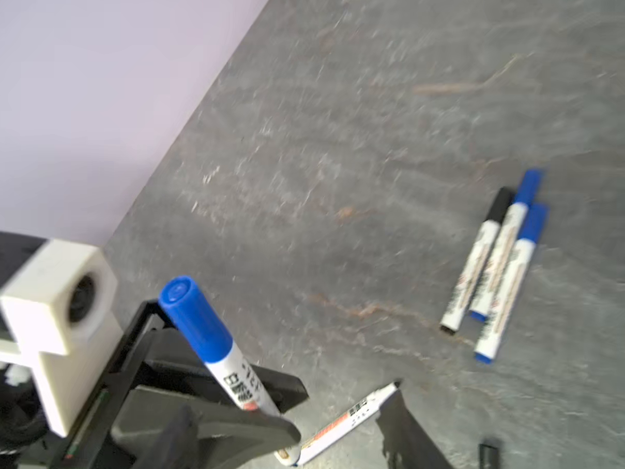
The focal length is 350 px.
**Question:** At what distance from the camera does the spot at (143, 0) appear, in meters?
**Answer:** 0.564

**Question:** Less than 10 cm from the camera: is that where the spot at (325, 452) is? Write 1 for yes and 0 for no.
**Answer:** 0

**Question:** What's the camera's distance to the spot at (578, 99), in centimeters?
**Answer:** 34.1

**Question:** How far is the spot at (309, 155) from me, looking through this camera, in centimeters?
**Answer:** 47.5

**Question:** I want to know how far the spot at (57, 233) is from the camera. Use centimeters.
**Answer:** 61.9

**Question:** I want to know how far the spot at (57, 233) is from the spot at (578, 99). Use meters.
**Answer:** 0.786

